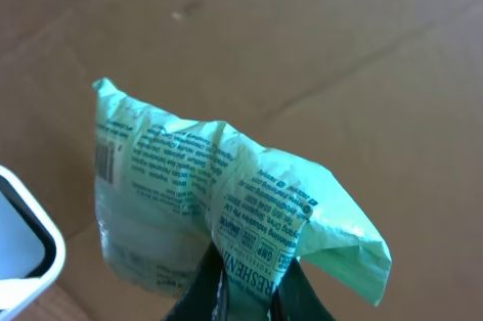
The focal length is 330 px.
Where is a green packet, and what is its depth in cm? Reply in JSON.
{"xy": [195, 187], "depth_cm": 9.0}
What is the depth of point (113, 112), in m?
0.100
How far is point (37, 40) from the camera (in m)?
0.245
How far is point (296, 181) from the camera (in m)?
0.079
